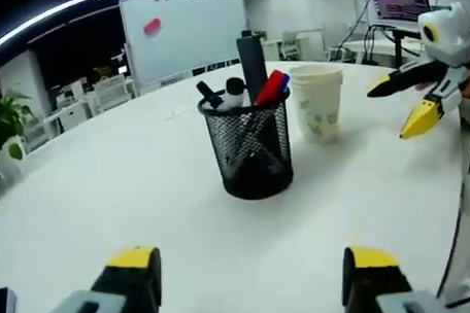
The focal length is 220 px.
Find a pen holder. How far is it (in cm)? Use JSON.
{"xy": [248, 136], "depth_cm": 18.9}
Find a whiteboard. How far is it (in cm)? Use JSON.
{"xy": [203, 18], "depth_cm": 126.1}
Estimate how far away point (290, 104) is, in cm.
44.5
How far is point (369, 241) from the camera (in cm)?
14.2
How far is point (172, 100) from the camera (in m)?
0.718
